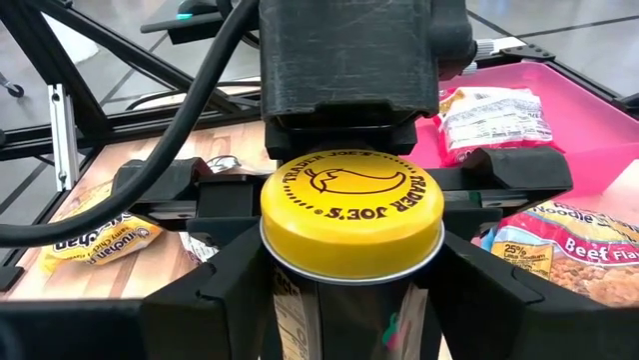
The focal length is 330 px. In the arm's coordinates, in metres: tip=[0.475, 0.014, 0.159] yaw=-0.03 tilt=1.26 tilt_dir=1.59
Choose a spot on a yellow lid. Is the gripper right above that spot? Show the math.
Yellow lid: at (351, 220)
Where the gripper would land: (351, 236)
Gap right in the image ≈ 0.002 m
Gap up in the image ≈ -0.023 m, after correcting for the viewing angle (in raw pixels, the point is above the landing spot)
Image right, in the arm's axes = (cos(yaw), sin(yaw)) = (cos(-0.03), sin(-0.03)) = (1.000, -0.030)
Image up, in the arm's axes = (-sin(yaw), cos(yaw)) = (0.030, 1.000)
Move = gap right * image right + gap up * image up = 0.002 * (1.000, -0.030) + (-0.023) * (0.030, 1.000) = (0.001, -0.023) m
New position = tip + move = (0.475, 0.014) + (0.001, -0.023) = (0.476, -0.009) m
Length of the move = sqrt(0.001^2 + (-0.023)^2) = 0.023 m
Lined up (within 0.02 m)? 0.023 >= 0.02, so no
